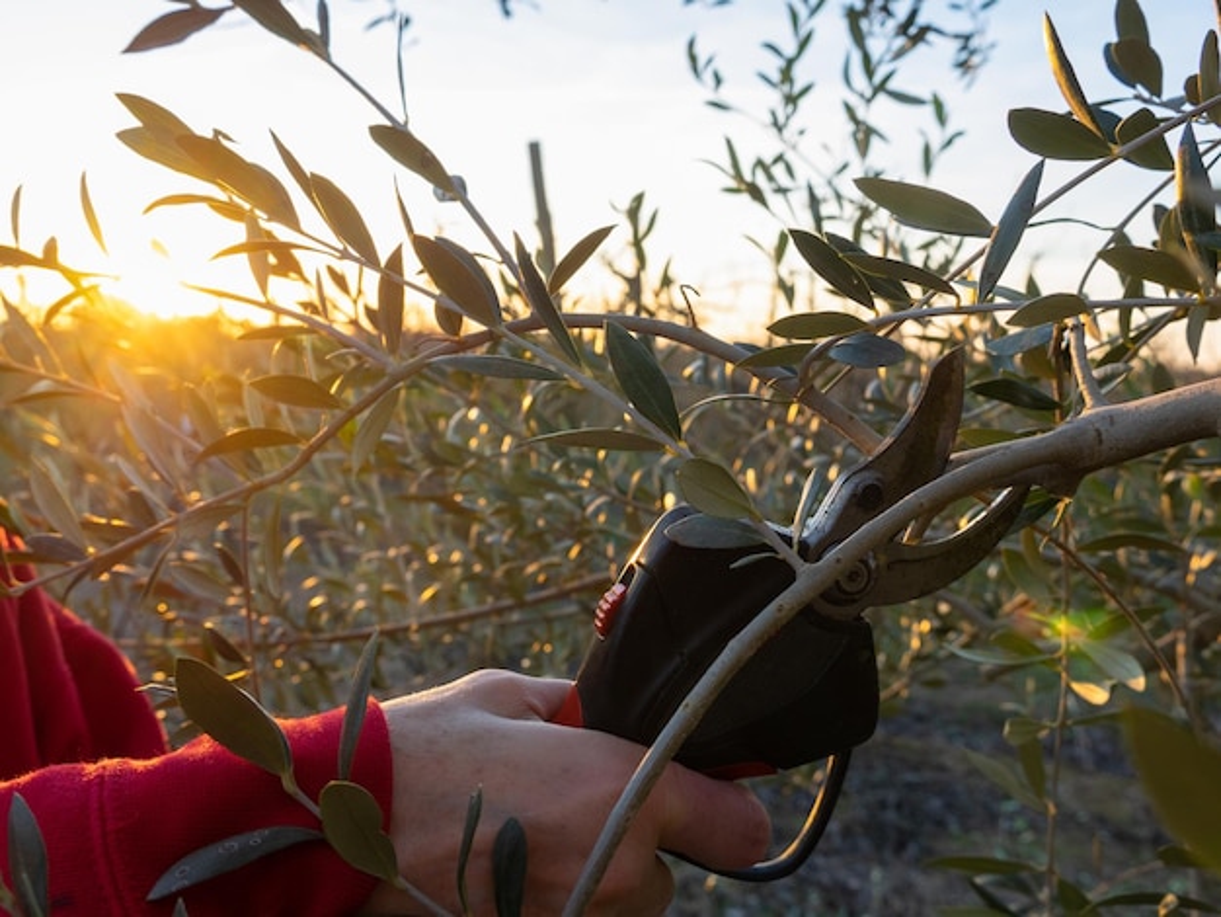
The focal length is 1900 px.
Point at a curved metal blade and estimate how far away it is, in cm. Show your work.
Pixel: (894, 461)
Endpoints: (808, 558), (964, 358)
Apparent size = sqrt((964 - 808)**2 + (558 - 358)**2) = 254 px
Physical size ~ 8.4 cm
Depth = focal length * physical size / apparent size = 1900 * 8.4 / 254 = 62.8 cm
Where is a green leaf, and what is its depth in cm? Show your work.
Pixel: (229, 857)
Endpoints: (149, 892), (313, 828)
Apparent size = sqrt((313 - 149)**2 + (892 - 828)**2) = 176 px
Physical size ~ 5.8 cm
Depth = focal length * physical size / apparent size = 1900 * 5.8 / 176 = 62.6 cm
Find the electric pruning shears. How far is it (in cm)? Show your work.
Pixel: (806, 652)
Endpoints: (638, 742), (962, 398)
Apparent size = sqrt((962 - 638)**2 + (742 - 398)**2) = 473 px
Physical size ~ 17.3 cm
Depth = focal length * physical size / apparent size = 1900 * 17.3 / 473 = 69.5 cm
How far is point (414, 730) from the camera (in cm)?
72.1
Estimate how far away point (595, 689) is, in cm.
73.3
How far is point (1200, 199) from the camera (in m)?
0.563
